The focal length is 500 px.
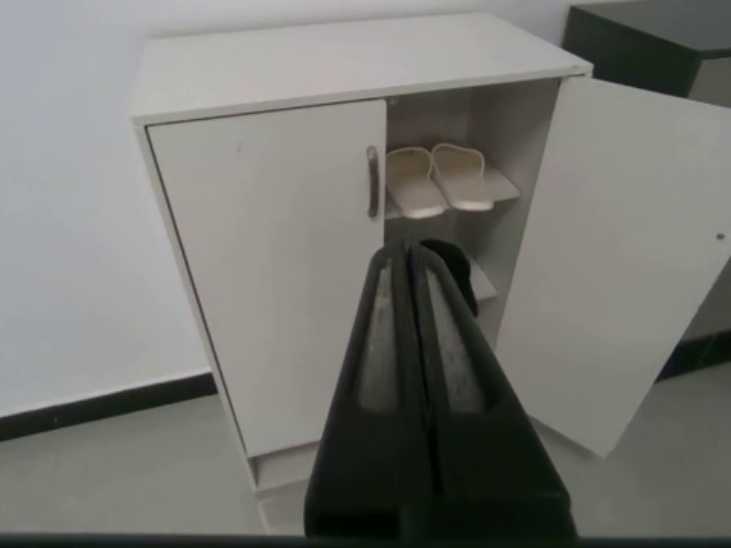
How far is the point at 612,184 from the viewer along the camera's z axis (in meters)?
0.713

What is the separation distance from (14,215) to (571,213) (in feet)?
3.140

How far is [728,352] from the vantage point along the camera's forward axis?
4.509ft

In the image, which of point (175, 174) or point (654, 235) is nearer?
point (175, 174)

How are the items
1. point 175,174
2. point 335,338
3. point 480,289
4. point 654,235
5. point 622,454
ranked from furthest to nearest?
1. point 622,454
2. point 480,289
3. point 335,338
4. point 654,235
5. point 175,174

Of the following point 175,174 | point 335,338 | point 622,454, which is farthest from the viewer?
point 622,454

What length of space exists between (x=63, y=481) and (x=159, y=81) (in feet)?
3.231

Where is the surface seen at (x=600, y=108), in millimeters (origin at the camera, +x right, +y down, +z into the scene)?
(318, -224, 673)

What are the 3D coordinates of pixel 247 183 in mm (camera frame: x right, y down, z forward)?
(-147, -112, 616)

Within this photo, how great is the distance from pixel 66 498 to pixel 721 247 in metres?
1.345

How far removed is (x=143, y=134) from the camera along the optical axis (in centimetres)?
53.4

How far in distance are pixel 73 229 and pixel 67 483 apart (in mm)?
616

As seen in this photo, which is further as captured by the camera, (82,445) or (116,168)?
(82,445)

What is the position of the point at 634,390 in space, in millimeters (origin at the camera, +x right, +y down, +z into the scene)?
(475, 206, 874)

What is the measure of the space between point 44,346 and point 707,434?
1.592 metres

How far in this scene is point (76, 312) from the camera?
104.2 cm

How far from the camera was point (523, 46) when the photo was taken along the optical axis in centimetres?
72.0

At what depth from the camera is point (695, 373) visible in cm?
137.5

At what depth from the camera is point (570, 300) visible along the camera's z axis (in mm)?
863

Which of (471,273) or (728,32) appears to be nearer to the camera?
(728,32)

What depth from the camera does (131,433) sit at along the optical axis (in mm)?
1216

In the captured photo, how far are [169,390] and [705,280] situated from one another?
115.7 centimetres

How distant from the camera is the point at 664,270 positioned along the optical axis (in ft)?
2.392
